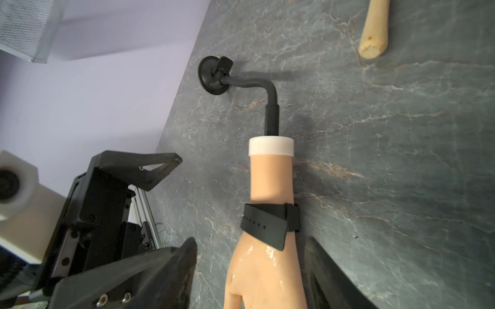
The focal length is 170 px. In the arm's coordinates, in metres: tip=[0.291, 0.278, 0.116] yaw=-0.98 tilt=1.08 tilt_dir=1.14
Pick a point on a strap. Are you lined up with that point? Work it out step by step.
Strap: at (269, 220)
Spot straight below the gripper: (290, 244)
Gap right in the image ≈ -0.016 m
Gap up in the image ≈ 0.016 m
Image right, in the arm's axes = (cos(yaw), sin(yaw)) = (cos(-0.98), sin(-0.98)) = (0.557, -0.830)
Image up, in the arm's axes = (-sin(yaw), cos(yaw)) = (0.830, 0.557)
Move = gap right × image right + gap up × image up = -0.016 × (0.557, -0.830) + 0.016 × (0.830, 0.557) = (0.004, 0.022) m
Goal = tip + move = (0.291, 0.278) + (0.004, 0.022) = (0.295, 0.300) m
Distance to move = √(0.004² + 0.022²) = 0.022 m
Lined up (within 0.02 m)? 0.022 ≥ 0.02, so no
